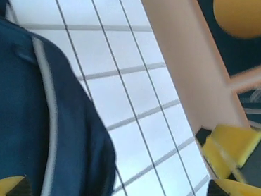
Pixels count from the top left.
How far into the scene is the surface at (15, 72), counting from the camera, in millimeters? 294 mm
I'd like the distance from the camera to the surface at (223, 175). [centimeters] 30.9 cm
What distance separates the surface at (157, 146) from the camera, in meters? 0.595 m
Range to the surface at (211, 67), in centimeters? 74.5 cm
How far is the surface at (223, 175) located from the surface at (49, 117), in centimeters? 19.9 cm
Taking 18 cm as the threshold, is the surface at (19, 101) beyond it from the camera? yes
